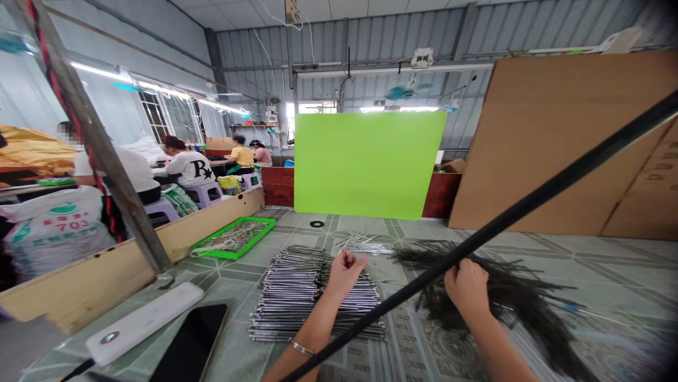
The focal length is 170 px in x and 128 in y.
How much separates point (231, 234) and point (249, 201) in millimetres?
229

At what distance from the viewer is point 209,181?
2.22 m

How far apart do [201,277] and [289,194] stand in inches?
21.62

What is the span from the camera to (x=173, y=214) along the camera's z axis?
5.165 ft

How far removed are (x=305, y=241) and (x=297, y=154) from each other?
1.662 ft

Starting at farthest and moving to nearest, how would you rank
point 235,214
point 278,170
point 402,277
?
point 278,170 → point 235,214 → point 402,277

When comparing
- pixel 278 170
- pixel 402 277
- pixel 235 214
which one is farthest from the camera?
pixel 278 170

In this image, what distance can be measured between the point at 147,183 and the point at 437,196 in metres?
2.18

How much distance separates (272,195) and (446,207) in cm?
89.5

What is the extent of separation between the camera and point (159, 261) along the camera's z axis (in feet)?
1.27

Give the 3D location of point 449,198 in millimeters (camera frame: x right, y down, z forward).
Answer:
(512, 43, 851)

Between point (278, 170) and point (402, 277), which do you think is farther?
point (278, 170)

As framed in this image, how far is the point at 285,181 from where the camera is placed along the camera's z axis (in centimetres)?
84.5

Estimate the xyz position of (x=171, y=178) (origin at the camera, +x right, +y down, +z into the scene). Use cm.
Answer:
(-230.2, -23.5, 213.1)

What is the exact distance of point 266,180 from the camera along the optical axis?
2.835ft

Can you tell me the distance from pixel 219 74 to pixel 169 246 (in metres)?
5.20

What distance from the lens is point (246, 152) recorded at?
2.85 metres

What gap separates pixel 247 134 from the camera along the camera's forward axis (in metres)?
3.97

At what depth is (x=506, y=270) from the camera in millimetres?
532

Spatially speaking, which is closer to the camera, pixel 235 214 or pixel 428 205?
pixel 235 214

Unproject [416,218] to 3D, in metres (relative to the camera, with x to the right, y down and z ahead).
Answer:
(0.368, 0.172, 0.857)

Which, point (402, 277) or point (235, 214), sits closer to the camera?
point (402, 277)

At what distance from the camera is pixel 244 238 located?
22.51 inches
